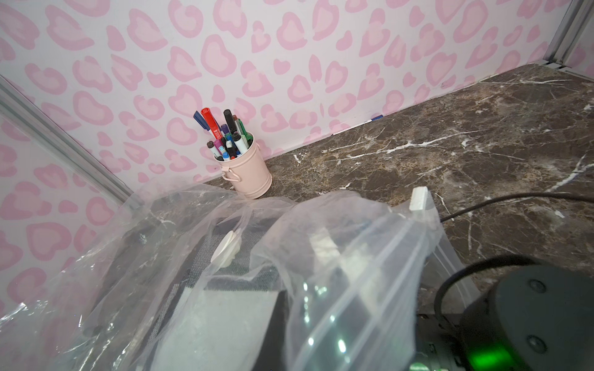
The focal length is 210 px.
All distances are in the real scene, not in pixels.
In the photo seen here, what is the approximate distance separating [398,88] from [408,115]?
71mm

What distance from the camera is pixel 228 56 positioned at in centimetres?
43.0

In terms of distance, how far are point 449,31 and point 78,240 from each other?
0.943 meters

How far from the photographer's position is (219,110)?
495mm

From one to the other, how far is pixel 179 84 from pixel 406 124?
0.525 meters

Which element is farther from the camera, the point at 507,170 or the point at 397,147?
the point at 397,147

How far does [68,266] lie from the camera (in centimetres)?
43.5

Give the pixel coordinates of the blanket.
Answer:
(225, 321)

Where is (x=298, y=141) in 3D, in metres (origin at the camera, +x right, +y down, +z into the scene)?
(0.023, -0.113, 0.577)

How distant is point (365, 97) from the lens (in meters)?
0.532

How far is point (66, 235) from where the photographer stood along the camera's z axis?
0.449 meters

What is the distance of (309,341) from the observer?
0.220 feet

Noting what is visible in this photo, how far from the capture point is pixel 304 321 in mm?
77

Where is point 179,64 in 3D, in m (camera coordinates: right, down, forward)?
(-0.226, -0.231, 0.423)

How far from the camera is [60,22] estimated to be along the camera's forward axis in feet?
1.168

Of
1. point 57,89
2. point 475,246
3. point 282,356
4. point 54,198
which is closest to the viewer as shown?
point 282,356

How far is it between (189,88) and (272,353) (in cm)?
51.1

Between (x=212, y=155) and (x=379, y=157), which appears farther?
(x=212, y=155)
